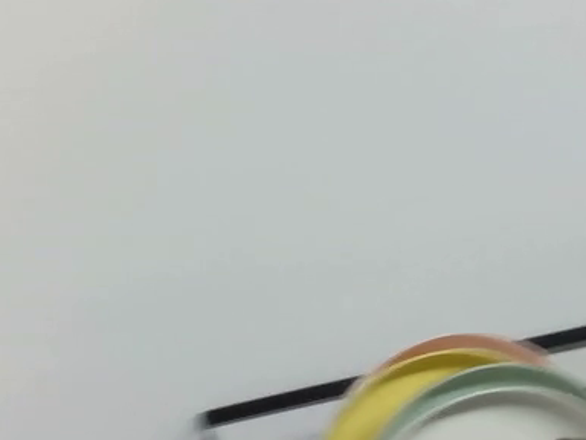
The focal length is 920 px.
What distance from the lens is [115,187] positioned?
0.656m

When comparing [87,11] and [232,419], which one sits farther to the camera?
[232,419]

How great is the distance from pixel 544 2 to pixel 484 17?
47 mm

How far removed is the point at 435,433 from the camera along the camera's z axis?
57.2 cm

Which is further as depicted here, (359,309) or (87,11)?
(359,309)

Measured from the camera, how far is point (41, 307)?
26.07 inches

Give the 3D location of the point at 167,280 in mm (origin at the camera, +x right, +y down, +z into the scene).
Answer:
(-94, 45, 681)

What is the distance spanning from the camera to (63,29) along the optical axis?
2.046 ft

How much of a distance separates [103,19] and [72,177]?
111 mm

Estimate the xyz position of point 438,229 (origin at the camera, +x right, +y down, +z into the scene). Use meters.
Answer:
(0.114, 0.008, 0.727)

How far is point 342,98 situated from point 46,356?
0.290 metres

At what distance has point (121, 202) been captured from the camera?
2.163 feet

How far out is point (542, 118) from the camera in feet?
2.385

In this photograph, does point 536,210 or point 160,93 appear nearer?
point 160,93

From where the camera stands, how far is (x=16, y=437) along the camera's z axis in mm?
680

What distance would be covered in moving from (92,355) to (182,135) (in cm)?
17.8

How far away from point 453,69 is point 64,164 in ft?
0.962

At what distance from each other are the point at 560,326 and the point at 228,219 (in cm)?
29.8

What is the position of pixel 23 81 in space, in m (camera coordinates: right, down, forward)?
(-0.182, -0.094, 0.625)

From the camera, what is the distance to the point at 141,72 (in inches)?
25.31

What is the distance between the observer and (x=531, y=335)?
0.769 m
